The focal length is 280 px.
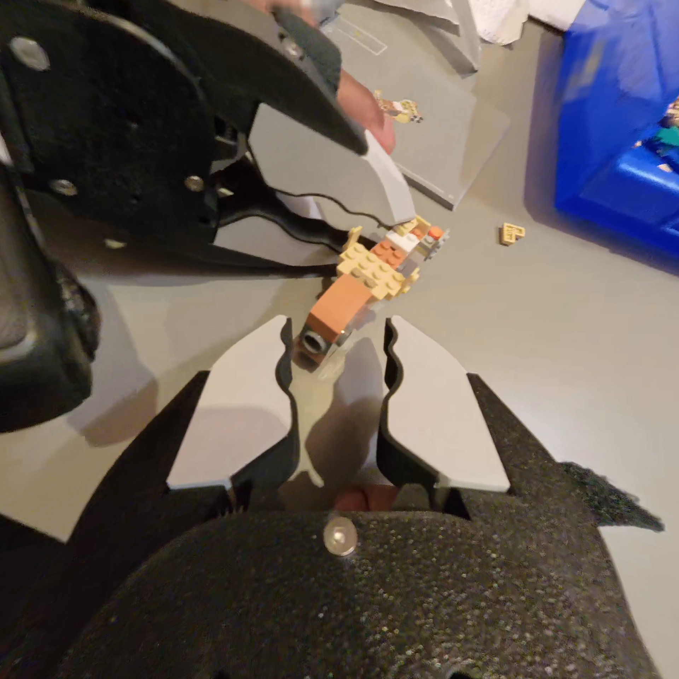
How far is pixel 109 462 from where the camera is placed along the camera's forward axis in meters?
0.130

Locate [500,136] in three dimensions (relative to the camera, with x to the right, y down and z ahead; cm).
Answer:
(13.6, -17.2, 24.2)

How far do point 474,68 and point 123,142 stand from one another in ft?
1.088

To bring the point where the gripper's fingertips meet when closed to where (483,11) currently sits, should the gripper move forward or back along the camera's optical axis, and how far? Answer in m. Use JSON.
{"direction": "forward", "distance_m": 0.133}

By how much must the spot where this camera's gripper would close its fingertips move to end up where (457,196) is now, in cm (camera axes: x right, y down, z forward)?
(8.7, -9.6, 6.7)

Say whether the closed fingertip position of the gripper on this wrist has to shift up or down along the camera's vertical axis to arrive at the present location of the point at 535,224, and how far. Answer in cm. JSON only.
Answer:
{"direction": "up", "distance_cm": 7.9}

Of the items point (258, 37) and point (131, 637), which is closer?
point (131, 637)

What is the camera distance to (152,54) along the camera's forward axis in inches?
2.83

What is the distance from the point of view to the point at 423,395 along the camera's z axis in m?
0.084

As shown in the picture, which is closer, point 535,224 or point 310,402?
point 310,402

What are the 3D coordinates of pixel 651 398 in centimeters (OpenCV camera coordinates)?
(20.3, 3.8, 18.5)

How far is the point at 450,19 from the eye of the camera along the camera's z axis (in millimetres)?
275

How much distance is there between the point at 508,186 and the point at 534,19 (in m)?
0.267

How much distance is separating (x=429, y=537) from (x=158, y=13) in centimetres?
12.8

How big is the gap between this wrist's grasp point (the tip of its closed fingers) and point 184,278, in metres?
0.094

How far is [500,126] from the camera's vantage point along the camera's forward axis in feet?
0.806

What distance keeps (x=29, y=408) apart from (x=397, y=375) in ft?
0.292

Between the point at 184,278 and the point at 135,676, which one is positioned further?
the point at 184,278

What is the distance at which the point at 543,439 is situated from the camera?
0.165m

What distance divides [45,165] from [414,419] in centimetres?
13.8

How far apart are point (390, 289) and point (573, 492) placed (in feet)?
0.316

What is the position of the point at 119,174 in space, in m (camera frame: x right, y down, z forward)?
(-0.075, -0.056, 0.097)

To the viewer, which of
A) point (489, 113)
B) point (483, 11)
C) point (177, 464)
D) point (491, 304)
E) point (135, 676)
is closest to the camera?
point (135, 676)

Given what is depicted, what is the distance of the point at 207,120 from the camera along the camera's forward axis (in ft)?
0.285

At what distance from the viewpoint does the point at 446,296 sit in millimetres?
186

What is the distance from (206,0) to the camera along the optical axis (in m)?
0.072

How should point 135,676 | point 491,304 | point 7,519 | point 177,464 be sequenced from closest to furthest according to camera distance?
point 135,676 → point 177,464 → point 7,519 → point 491,304
